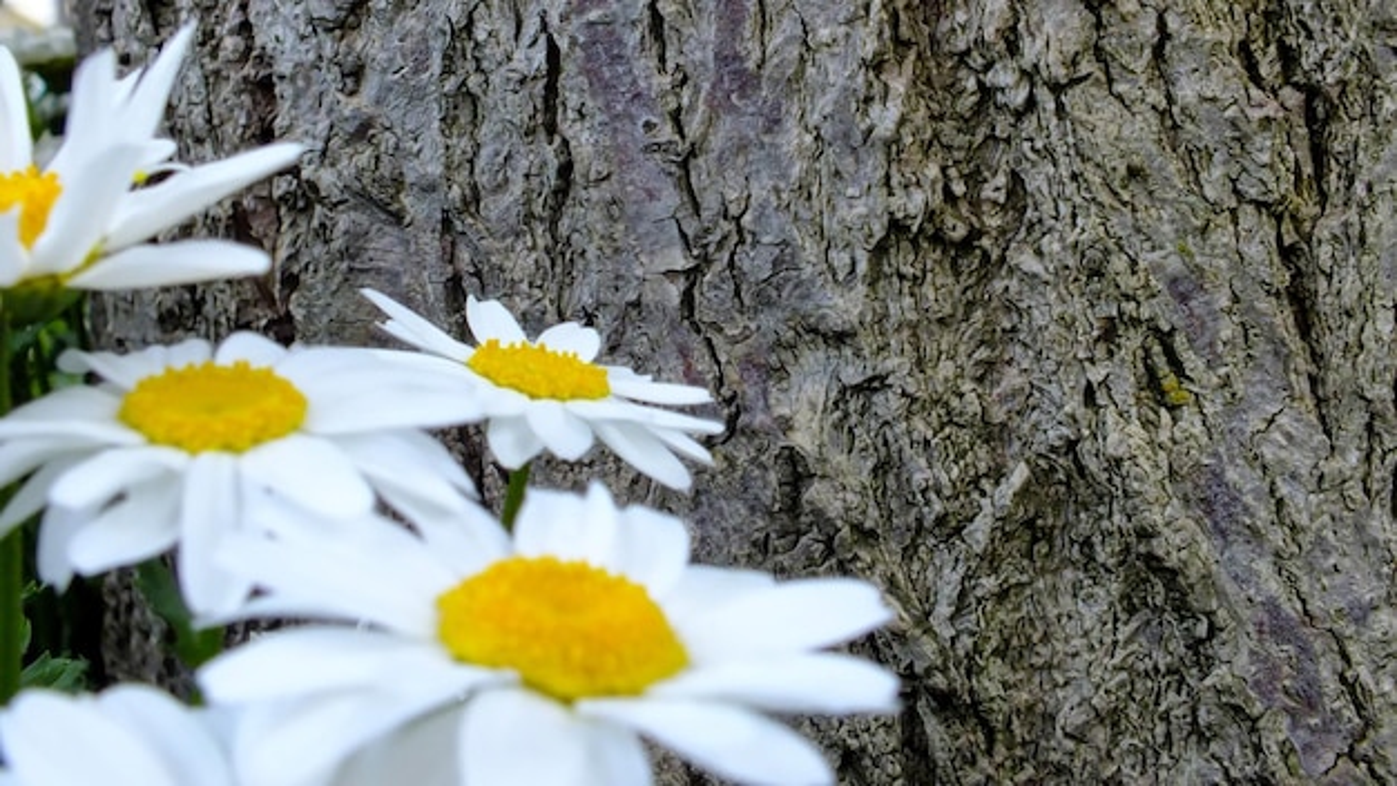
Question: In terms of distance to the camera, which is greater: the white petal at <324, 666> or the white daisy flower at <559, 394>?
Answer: That would be the white daisy flower.

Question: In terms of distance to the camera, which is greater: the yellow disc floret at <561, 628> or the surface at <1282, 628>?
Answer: That would be the surface at <1282, 628>.

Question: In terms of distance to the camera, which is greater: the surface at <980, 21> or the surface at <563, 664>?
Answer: That would be the surface at <980, 21>.

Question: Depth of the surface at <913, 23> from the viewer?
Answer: Maybe 0.389 m.

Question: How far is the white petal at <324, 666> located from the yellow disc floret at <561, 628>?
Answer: Looks like 0.024 m.

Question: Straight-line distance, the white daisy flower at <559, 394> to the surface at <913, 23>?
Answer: Around 0.127 m.

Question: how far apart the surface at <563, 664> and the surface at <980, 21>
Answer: About 0.205 m, straight-line.

